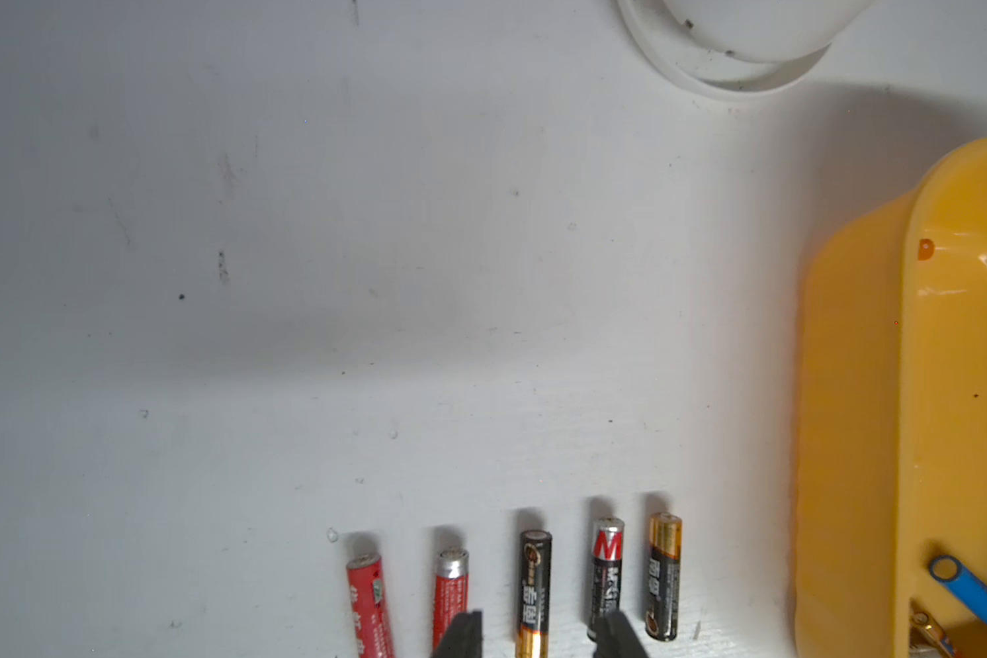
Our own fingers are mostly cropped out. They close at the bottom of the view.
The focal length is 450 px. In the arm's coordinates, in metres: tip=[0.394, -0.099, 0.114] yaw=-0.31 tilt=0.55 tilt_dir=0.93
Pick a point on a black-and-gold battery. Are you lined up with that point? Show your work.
Black-and-gold battery: at (537, 541)
Where the gripper would land: (497, 514)
Gap right in the image ≈ 0.015 m
Gap up in the image ≈ -0.009 m
Image right, in the arm's axes = (cos(yaw), sin(yaw)) = (cos(-0.31), sin(-0.31)) = (0.952, -0.305)
Image up, in the arm's axes = (-sin(yaw), cos(yaw)) = (0.305, 0.952)
Move = gap right × image right + gap up × image up = 0.015 × (0.952, -0.305) + (-0.009) × (0.305, 0.952) = (0.012, -0.013) m
Target = tip + move = (0.394, -0.099) + (0.012, -0.013) = (0.406, -0.112) m
Distance to move = √(0.012² + (-0.013)²) = 0.018 m
Lined up (within 0.02 m)? 0.018 < 0.02, so yes
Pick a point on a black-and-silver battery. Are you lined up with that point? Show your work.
Black-and-silver battery: at (608, 527)
Where the gripper would land: (497, 514)
Gap right in the image ≈ 0.046 m
Gap up in the image ≈ -0.005 m
Image right, in the arm's axes = (cos(yaw), sin(yaw)) = (cos(-0.31), sin(-0.31)) = (0.952, -0.305)
Image up, in the arm's axes = (-sin(yaw), cos(yaw)) = (0.305, 0.952)
Move = gap right × image right + gap up × image up = 0.046 × (0.952, -0.305) + (-0.005) × (0.305, 0.952) = (0.042, -0.019) m
Target = tip + move = (0.394, -0.099) + (0.042, -0.019) = (0.436, -0.118) m
Distance to move = √(0.042² + (-0.019)²) = 0.046 m
Lined up (within 0.02 m)? 0.046 ≥ 0.02, so no
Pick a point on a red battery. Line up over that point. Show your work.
Red battery: at (374, 643)
Where the gripper would land: (497, 514)
Gap right in the image ≈ -0.049 m
Gap up in the image ≈ -0.042 m
Image right, in the arm's axes = (cos(yaw), sin(yaw)) = (cos(-0.31), sin(-0.31)) = (0.952, -0.305)
Image up, in the arm's axes = (-sin(yaw), cos(yaw)) = (0.305, 0.952)
Move = gap right × image right + gap up × image up = -0.049 × (0.952, -0.305) + (-0.042) × (0.305, 0.952) = (-0.059, -0.025) m
Target = tip + move = (0.394, -0.099) + (-0.059, -0.025) = (0.335, -0.124) m
Distance to move = √((-0.059)² + (-0.025)²) = 0.064 m
Lined up before the move (within 0.02 m)? 0.064 ≥ 0.02, so no
